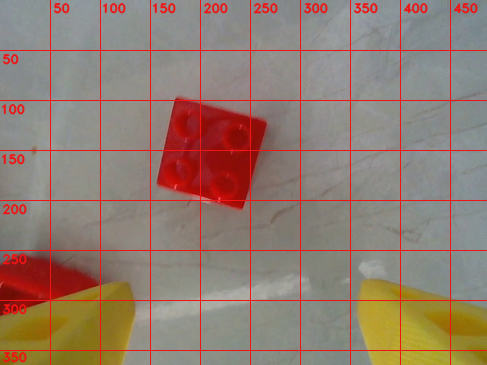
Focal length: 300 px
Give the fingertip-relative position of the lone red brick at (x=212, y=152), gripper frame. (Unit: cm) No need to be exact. 1 left, 4 up, 2 forward
